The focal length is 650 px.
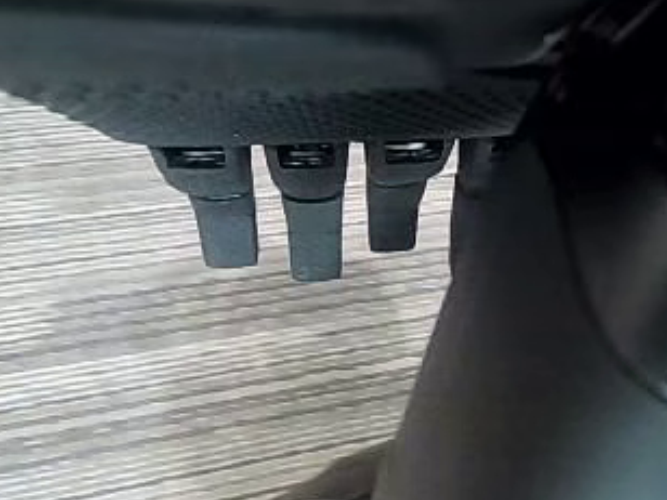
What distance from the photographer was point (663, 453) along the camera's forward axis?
2.36 inches

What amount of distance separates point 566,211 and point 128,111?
0.053m

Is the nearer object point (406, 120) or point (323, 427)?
point (406, 120)

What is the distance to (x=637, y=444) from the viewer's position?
0.061 metres

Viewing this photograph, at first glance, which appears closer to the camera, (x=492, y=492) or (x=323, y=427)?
(x=492, y=492)

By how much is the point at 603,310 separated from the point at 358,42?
0.112 feet

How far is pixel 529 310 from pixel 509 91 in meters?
0.028

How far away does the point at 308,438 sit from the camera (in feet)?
1.084

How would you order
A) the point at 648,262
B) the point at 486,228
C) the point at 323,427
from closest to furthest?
1. the point at 648,262
2. the point at 486,228
3. the point at 323,427

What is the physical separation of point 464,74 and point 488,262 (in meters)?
0.022

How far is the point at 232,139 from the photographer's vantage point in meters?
0.093

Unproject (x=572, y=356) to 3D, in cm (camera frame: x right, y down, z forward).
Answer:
(2.3, 1.0, 6.3)

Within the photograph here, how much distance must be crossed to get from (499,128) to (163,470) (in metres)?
0.286

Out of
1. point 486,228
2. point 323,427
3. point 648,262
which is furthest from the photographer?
point 323,427

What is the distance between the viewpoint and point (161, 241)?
34.4cm

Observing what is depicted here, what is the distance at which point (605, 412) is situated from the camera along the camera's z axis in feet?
0.203

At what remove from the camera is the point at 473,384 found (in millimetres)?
76

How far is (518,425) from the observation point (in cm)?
7.0

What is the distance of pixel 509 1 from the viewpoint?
57 mm

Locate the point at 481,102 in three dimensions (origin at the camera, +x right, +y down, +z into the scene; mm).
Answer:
(19, -19, 81)

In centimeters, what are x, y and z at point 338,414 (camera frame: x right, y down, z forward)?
(0.3, 8.2, 33.3)

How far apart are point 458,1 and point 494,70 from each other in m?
0.018

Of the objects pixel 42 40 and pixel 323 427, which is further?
pixel 323 427
